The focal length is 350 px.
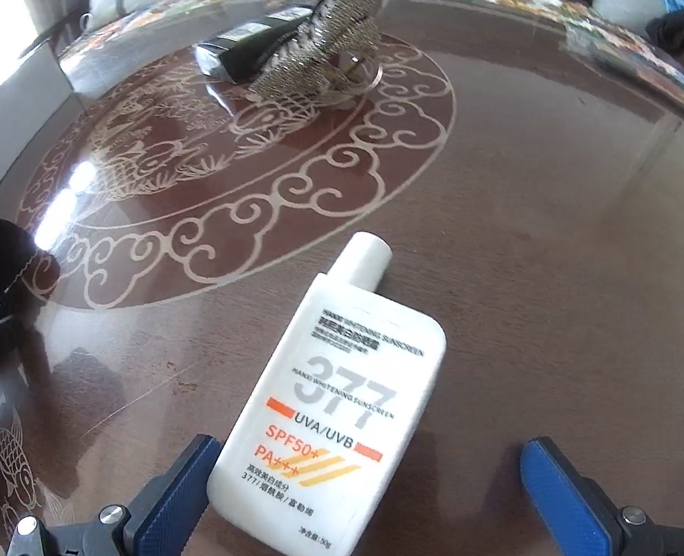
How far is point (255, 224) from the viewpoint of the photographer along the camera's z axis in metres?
0.156

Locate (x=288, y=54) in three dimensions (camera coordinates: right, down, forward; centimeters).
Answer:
(-3.4, -13.3, 17.6)

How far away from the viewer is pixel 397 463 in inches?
3.31

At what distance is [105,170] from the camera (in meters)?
0.202

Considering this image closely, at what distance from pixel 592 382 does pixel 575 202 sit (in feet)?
0.313

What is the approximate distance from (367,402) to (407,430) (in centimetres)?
1.4

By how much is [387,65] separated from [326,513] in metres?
0.269

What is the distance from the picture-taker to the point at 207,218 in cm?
16.2

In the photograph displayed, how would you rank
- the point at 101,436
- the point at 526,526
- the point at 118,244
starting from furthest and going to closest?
1. the point at 118,244
2. the point at 101,436
3. the point at 526,526

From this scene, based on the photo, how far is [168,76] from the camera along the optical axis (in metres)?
0.267

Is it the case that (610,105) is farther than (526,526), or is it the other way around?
(610,105)

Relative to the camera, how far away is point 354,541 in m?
0.074

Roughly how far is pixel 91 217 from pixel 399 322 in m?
0.197

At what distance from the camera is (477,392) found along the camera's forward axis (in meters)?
0.111

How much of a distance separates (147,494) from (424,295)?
115 millimetres

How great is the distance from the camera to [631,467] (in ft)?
0.288

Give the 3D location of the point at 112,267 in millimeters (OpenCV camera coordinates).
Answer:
(-119, -11, 155)

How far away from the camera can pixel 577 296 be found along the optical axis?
126mm

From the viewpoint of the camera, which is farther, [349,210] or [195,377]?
[349,210]

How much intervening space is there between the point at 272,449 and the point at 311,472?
13mm

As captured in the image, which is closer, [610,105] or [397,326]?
[397,326]

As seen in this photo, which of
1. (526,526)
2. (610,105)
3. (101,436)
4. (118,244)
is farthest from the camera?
(610,105)

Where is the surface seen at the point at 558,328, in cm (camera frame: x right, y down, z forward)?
(8.5, 1.7, 12.0)
